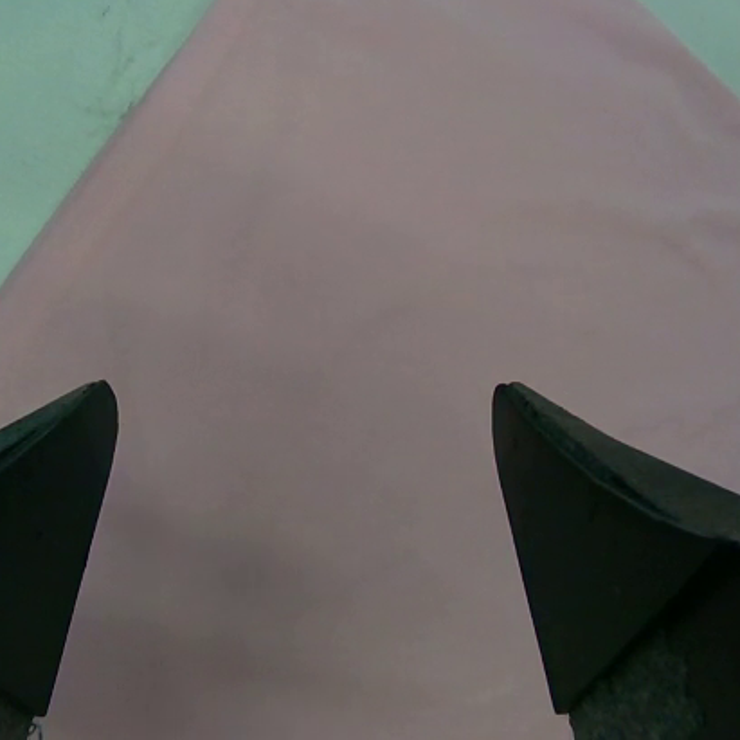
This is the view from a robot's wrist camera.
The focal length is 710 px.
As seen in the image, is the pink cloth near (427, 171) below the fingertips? no
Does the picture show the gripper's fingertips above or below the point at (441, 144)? below
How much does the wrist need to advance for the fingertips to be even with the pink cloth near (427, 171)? 17.9 cm
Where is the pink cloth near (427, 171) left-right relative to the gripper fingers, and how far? right by 4.8 cm
